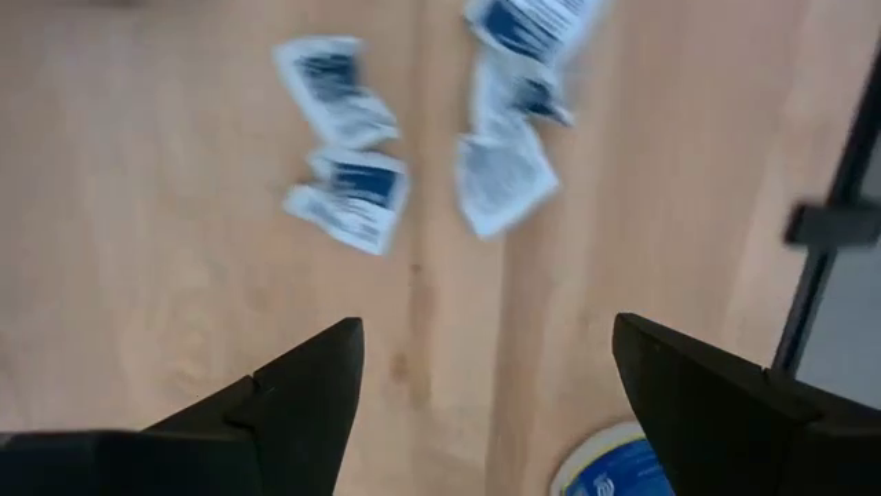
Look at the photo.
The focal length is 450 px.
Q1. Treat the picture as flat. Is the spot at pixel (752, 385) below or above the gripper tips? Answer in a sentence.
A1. The spot at pixel (752, 385) appears below the gripper tips in the picture.

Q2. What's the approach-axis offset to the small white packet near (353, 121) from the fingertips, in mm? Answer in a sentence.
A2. The axial distance from the jaws to the small white packet near (353, 121) is 98mm.

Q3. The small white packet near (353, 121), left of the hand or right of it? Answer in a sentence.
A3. In this image, the small white packet near (353, 121) sits on the gripper's left.

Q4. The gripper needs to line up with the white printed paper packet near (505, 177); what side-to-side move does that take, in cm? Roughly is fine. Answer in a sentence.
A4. The lateral shift required before the jaws line up with the white printed paper packet near (505, 177) is 2cm right.

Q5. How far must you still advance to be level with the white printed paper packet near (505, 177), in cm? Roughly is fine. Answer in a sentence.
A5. The approach-axis offset between the TCP and the white printed paper packet near (505, 177) is 11cm.

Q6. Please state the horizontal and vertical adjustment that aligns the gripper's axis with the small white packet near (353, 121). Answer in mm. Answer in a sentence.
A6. To line the gripper up with the small white packet near (353, 121) in its own frame, it should move 49mm left and 43mm up.

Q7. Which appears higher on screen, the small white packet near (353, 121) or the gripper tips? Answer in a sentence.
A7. The small white packet near (353, 121) is higher in the image.

